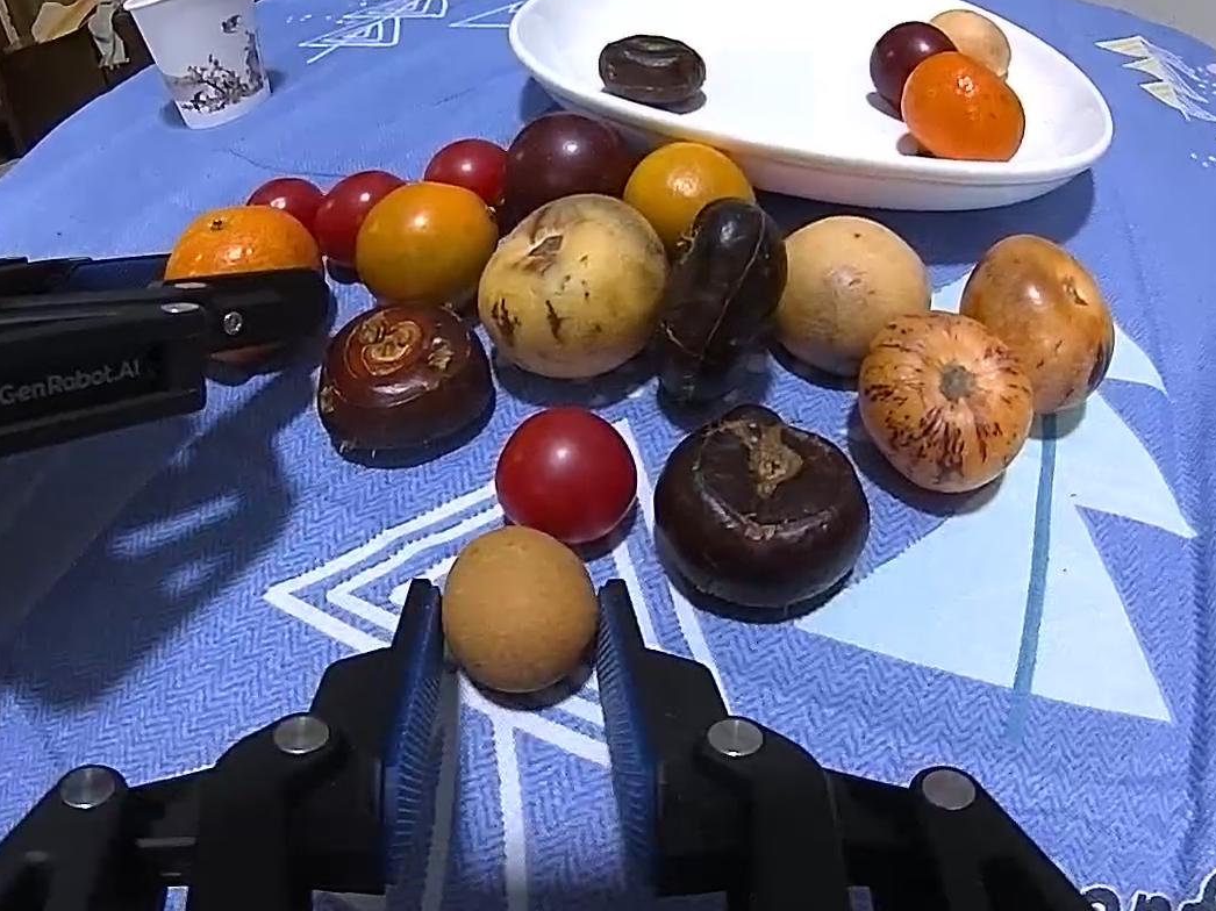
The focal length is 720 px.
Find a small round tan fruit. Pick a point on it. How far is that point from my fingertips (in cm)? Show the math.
Where the fingertips would meet: at (526, 618), depth: about 12.9 cm
Small round tan fruit: at (519, 610), depth: about 11.2 cm
Forward = object depth - fingertip depth = 11.2 - 12.9 = -1.7 cm
Right of the fingertips: about -0.1 cm
Down from the fingertips: about -0.6 cm
Straight-line distance = sqrt(forward^2 + right^2 + down^2) = sqrt((-1.7)^2 + (-0.1)^2 + (-0.6)^2) = 1.8 cm
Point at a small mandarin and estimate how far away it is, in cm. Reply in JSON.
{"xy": [963, 103], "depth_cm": 18.5}
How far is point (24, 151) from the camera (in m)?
1.374
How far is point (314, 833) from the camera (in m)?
0.065
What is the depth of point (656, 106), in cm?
24.9
